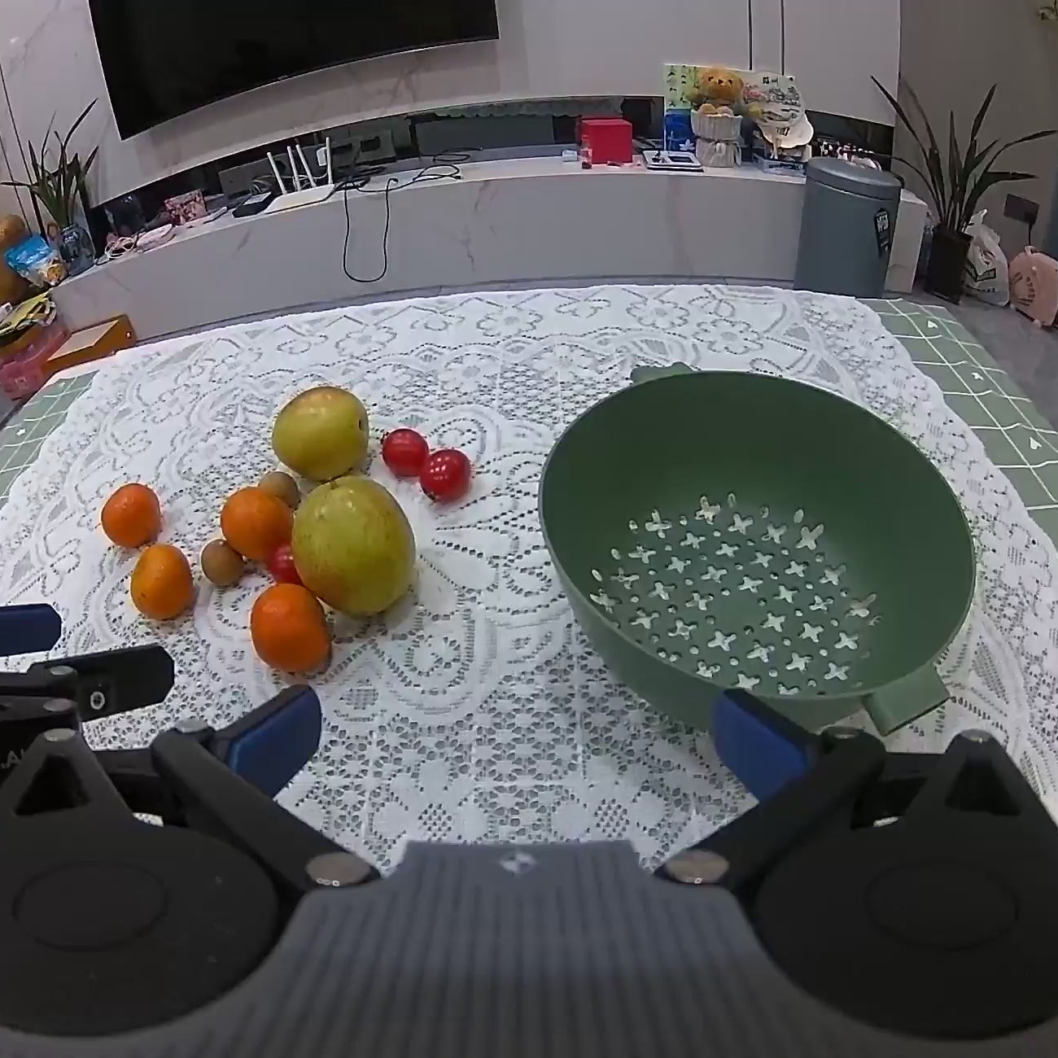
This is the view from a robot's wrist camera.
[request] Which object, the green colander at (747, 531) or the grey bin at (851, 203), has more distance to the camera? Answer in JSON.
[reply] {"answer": "grey bin"}
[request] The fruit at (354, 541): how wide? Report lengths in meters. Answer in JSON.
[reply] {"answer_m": 0.061}
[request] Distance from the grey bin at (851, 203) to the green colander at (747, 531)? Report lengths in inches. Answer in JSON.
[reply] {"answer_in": 50.4}
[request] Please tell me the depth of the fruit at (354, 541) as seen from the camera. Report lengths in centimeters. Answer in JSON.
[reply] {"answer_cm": 28.6}
